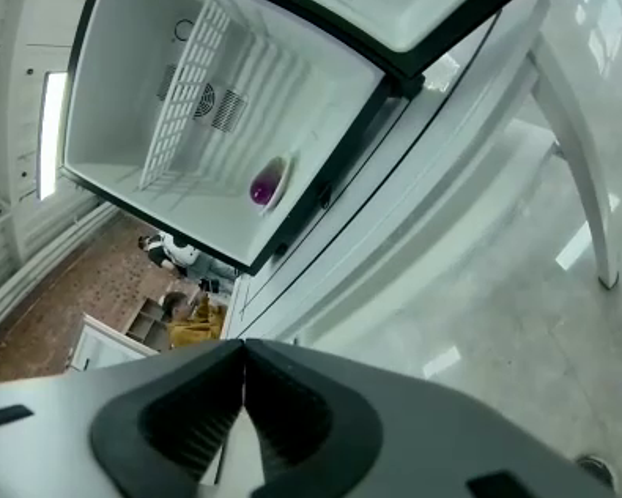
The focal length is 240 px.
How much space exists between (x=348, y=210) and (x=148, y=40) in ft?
1.624

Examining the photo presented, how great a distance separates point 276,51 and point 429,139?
1.205 feet

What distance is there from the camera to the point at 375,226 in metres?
0.264

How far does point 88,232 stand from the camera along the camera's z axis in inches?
95.59

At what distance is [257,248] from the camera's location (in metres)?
0.429

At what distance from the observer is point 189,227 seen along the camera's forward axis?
0.390m

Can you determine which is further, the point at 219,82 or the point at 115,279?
the point at 115,279

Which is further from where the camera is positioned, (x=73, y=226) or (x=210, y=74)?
(x=73, y=226)

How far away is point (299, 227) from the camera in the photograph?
444 millimetres

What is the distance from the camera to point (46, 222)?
1.749 metres

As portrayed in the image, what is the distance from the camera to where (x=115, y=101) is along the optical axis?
309mm

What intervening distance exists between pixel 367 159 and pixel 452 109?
0.136m

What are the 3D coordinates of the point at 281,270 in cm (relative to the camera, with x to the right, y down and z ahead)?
(-5.4, 3.9, 43.5)

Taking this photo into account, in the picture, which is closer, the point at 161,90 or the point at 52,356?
the point at 161,90

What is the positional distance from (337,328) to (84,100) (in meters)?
0.695

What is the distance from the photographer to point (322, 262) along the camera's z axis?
329 mm

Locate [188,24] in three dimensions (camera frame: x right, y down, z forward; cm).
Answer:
(-22.4, -46.4, 32.1)

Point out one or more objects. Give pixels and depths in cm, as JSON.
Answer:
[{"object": "eggplant", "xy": [262, 188], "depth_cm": 38.9}]
